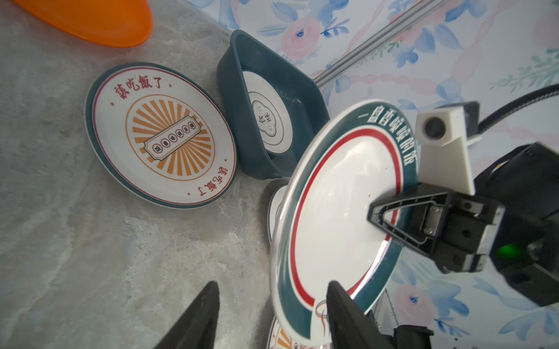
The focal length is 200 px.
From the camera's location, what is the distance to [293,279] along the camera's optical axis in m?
0.12

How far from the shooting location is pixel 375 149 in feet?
0.54

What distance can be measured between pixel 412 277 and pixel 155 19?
0.93m

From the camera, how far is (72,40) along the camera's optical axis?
0.20 meters

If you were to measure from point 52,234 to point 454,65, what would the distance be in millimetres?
888

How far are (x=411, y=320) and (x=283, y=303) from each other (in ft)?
2.76

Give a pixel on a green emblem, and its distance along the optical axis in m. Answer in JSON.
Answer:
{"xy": [270, 121], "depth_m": 0.419}

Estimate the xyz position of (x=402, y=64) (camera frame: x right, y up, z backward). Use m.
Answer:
(0.419, 0.351, -0.643)

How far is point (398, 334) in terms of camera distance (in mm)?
429

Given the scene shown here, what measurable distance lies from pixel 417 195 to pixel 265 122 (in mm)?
298

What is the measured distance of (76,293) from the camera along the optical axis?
157 millimetres

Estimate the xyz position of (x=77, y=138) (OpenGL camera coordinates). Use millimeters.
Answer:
(-188, 35, -185)

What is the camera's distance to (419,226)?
7.66 inches

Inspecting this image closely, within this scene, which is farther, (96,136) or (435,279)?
(435,279)

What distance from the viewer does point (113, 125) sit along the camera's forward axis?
0.21m

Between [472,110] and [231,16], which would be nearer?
[472,110]

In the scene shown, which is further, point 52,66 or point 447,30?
point 447,30

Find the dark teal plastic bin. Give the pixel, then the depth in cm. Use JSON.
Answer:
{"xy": [242, 90], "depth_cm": 29.8}

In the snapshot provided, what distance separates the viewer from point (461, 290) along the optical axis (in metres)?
0.60
